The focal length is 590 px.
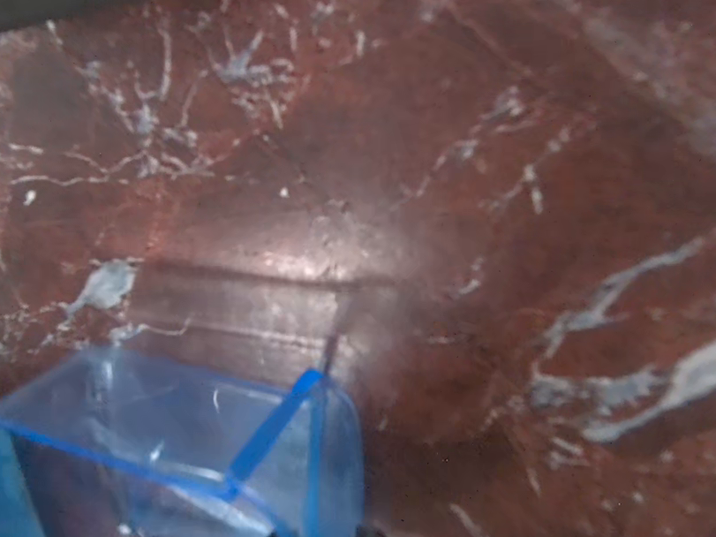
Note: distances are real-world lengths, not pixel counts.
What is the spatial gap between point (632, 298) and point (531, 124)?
0.086 feet

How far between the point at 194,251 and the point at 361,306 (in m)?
0.030

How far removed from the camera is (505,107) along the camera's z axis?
0.080 metres

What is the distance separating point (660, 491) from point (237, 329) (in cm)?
7.0

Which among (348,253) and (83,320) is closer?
(348,253)

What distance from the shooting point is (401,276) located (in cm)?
9.2

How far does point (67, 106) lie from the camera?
9.8cm

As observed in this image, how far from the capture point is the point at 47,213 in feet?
0.351

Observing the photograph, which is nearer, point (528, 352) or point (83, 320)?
point (528, 352)

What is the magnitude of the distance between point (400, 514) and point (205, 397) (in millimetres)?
39

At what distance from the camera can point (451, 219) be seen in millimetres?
87

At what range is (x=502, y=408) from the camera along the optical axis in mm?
96

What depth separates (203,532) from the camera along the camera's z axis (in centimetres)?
12.4

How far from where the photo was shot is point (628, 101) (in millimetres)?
76

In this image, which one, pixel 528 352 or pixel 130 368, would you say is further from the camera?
pixel 130 368

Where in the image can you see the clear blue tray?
[148, 480]

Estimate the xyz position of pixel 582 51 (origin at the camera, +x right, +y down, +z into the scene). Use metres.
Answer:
(0.028, -0.026, 0.075)

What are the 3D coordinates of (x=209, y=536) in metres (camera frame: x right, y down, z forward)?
(-0.031, 0.050, 0.124)
